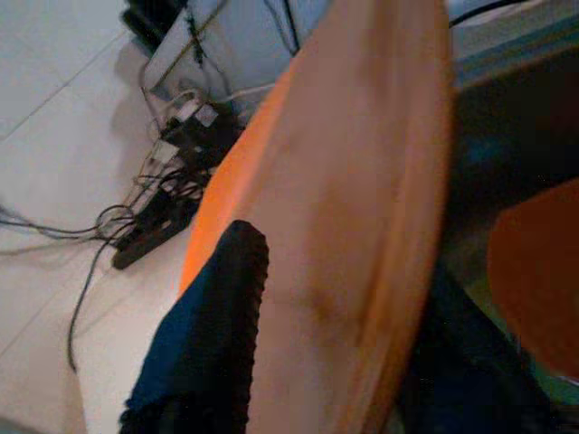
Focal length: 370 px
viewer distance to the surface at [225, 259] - 0.081 m
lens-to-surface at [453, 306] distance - 0.066 m
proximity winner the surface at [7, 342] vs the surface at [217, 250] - the surface at [217, 250]
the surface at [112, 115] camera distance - 0.846 m
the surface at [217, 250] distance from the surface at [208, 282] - 0.014 m
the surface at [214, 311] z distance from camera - 0.067 m
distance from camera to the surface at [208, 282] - 0.074 m
